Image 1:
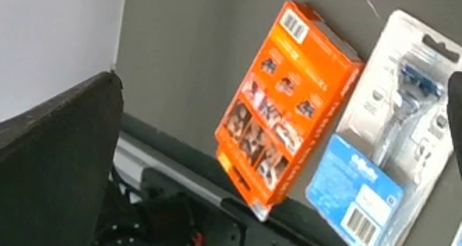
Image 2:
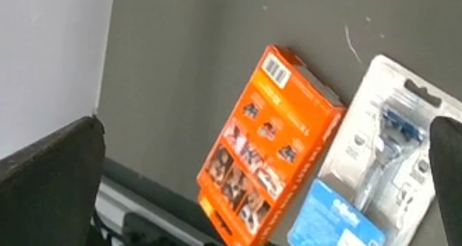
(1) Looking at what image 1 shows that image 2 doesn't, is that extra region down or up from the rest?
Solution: down
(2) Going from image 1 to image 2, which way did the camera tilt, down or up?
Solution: up
